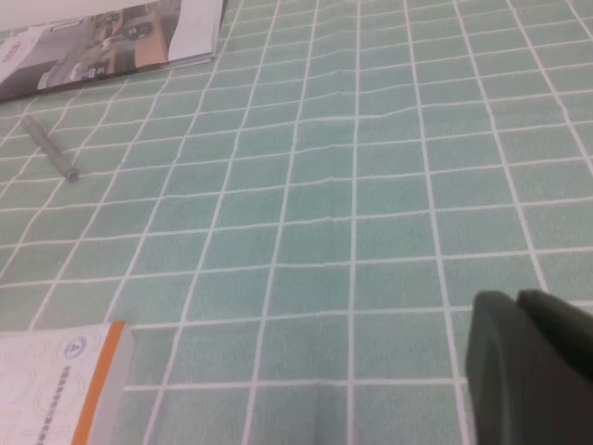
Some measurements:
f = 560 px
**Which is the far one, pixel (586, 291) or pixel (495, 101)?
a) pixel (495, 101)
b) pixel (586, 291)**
a

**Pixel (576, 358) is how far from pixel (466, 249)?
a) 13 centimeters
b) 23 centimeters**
b

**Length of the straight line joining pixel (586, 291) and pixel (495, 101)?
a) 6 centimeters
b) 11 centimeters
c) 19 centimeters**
c

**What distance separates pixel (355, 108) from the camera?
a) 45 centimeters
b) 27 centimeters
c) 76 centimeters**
a

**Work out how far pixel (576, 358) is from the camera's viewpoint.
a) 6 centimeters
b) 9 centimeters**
b

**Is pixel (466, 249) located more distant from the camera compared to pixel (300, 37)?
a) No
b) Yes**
a

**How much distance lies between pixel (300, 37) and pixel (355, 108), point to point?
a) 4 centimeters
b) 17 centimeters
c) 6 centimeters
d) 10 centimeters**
b

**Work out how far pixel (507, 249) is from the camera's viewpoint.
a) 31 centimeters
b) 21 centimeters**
a

